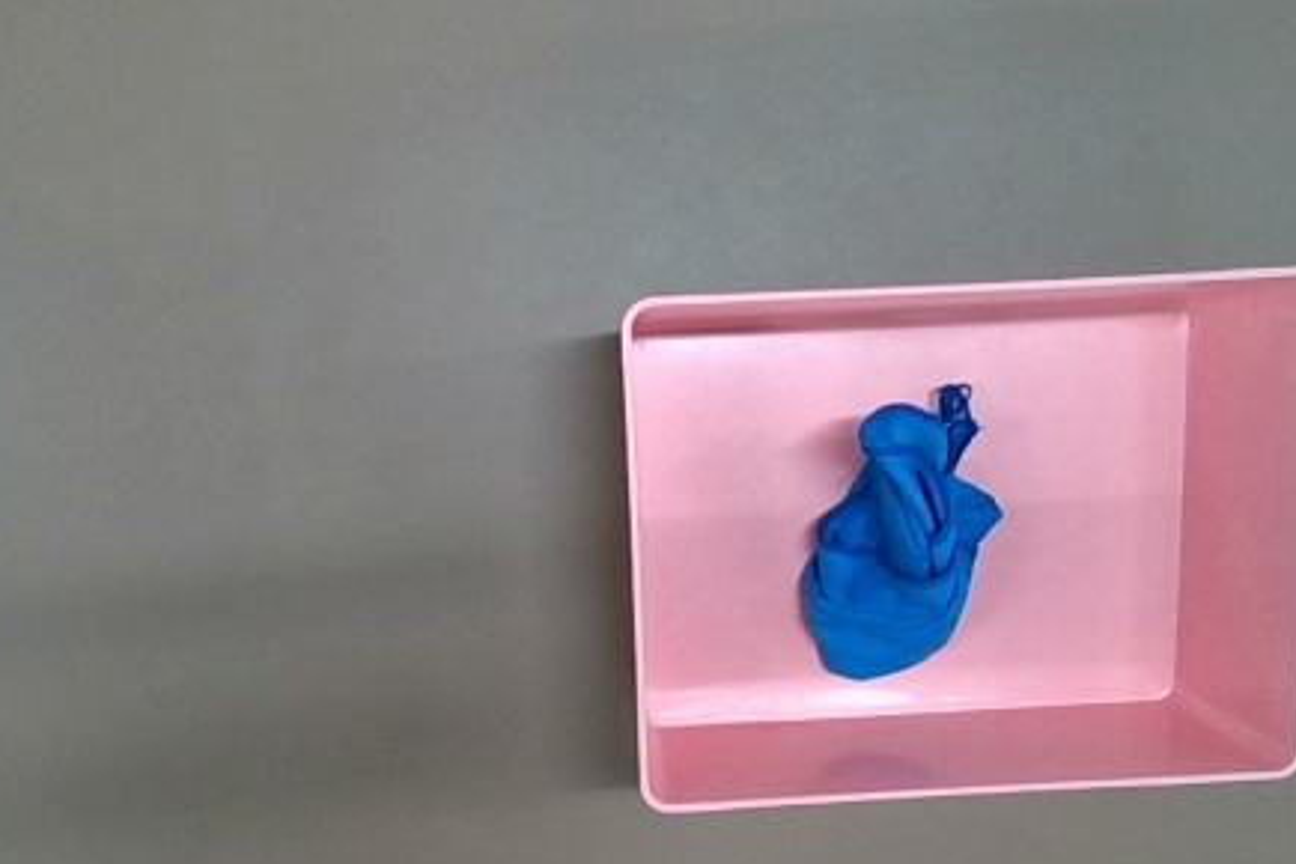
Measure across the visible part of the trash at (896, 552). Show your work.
Real size ≈ 16.7 cm
Edge pixels: (848, 678), (961, 386)
Size in pixels = √((961 − 848)² + (678 − 386)²) = 313 px
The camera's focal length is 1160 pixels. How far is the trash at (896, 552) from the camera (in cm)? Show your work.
Distance from the camera = focal length × real size ÷ size in pixels = 1160 × 16.7 ÷ 313 = 61.9 cm
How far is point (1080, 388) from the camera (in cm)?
61.7
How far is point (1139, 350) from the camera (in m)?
0.61
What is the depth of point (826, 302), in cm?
54.7
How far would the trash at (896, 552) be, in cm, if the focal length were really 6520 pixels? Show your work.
Distance from the camera = focal length × real size ÷ size in pixels = 6520 × 16.7 ÷ 313 = 347.9 cm
